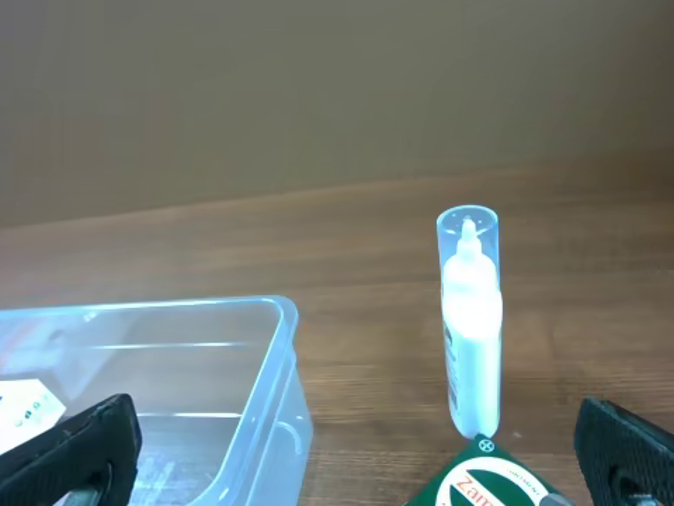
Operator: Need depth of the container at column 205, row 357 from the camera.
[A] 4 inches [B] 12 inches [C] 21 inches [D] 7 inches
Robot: B
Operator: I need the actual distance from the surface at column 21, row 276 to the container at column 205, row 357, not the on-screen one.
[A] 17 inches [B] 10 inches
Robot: A
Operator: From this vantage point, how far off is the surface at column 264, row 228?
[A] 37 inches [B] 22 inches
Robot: B
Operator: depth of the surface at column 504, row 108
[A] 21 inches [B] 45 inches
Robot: A
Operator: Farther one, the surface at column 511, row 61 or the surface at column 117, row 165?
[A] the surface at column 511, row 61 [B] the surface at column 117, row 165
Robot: B
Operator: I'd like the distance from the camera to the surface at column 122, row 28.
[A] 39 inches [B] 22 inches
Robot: B
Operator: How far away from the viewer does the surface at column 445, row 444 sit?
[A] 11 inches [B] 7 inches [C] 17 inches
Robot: A
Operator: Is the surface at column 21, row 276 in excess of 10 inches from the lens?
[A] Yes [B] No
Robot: A
